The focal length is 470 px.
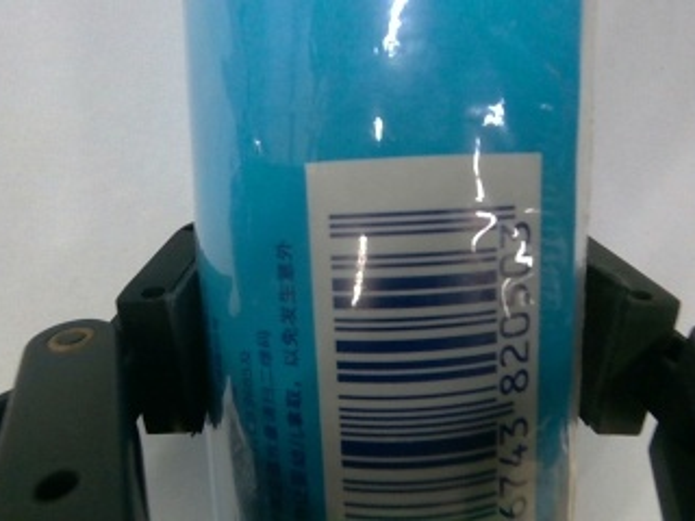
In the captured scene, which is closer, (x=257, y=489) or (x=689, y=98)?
(x=257, y=489)

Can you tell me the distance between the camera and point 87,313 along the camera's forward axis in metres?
0.105

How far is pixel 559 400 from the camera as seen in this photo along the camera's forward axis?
0.230 ft

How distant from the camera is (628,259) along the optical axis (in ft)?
0.386

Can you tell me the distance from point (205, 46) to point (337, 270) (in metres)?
0.039

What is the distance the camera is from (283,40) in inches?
2.40

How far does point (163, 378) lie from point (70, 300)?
4.3 cm

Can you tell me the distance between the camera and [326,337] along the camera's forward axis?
6.3cm

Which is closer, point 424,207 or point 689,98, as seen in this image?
point 424,207

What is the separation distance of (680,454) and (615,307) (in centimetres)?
2.3

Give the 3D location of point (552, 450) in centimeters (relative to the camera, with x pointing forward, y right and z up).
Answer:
(7.0, 3.1, -2.9)

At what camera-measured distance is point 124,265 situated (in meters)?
0.104

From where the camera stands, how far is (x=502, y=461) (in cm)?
6.6

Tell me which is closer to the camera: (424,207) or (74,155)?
(424,207)

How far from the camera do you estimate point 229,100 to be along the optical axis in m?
0.066

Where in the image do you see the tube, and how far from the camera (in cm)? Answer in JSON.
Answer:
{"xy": [385, 163], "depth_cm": 6.1}

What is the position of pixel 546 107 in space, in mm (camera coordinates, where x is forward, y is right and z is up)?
(62, 26, 20)

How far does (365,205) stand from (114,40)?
0.075 meters
